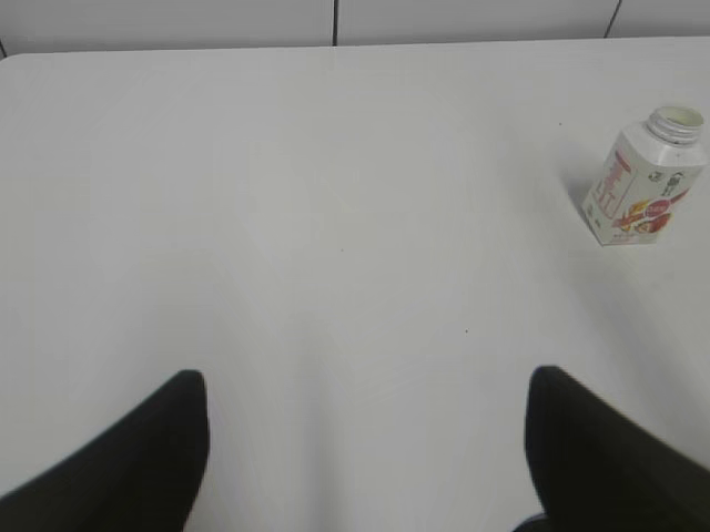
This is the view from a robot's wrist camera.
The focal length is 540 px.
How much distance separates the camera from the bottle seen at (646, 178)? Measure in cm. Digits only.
42.2
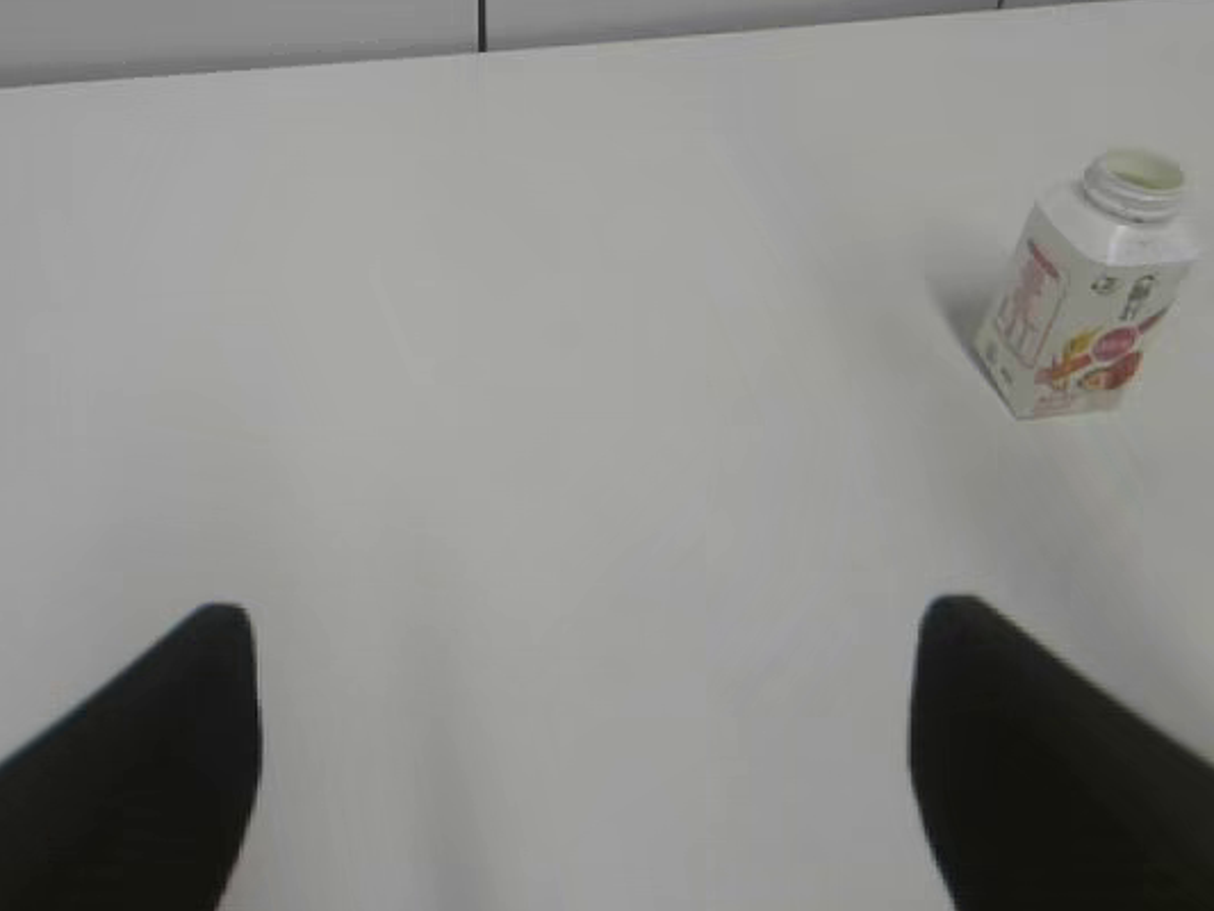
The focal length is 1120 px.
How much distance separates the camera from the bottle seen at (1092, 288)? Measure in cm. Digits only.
45.7
